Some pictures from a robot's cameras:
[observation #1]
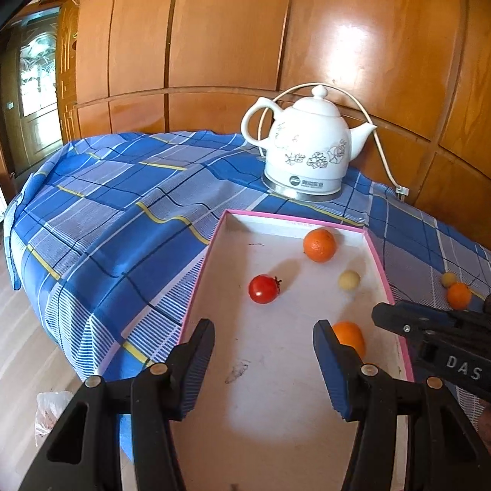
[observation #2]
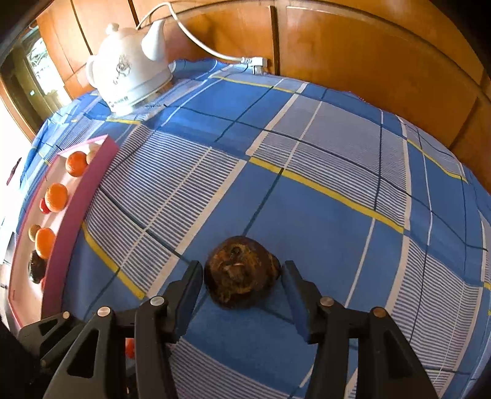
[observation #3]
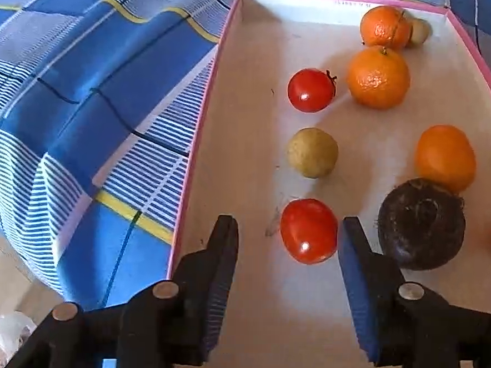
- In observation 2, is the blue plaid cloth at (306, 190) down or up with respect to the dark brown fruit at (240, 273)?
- Up.
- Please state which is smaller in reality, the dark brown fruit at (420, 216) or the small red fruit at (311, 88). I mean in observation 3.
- The small red fruit.
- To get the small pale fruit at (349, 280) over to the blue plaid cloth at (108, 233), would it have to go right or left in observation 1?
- Left.
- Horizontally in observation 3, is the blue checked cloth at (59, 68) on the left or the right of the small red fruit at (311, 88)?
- Left.
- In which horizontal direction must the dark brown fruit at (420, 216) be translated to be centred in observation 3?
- Left.
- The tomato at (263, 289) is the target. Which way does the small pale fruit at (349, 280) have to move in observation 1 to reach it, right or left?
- Left.
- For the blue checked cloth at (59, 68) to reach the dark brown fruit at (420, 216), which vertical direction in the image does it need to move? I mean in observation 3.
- Down.
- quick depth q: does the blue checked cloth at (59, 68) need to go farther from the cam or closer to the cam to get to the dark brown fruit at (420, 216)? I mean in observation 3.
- Closer.
